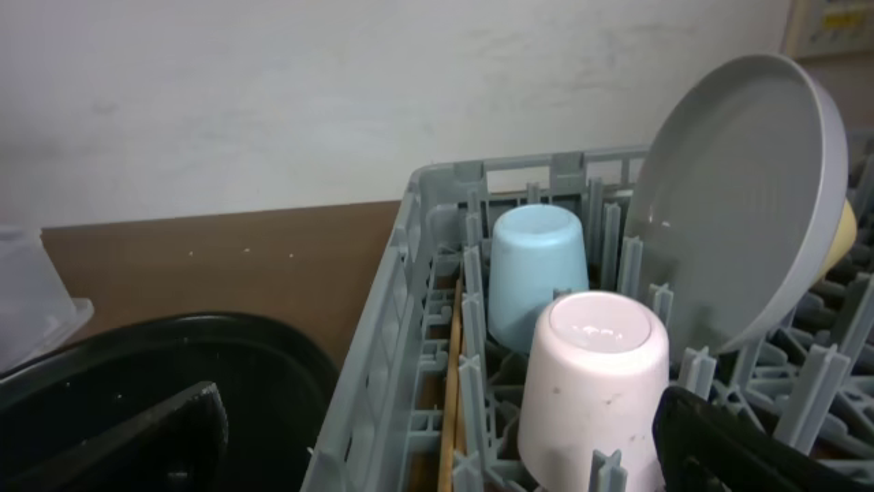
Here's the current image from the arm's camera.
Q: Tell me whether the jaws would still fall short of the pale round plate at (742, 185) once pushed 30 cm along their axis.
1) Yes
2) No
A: 2
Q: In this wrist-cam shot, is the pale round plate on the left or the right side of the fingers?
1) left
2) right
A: 2
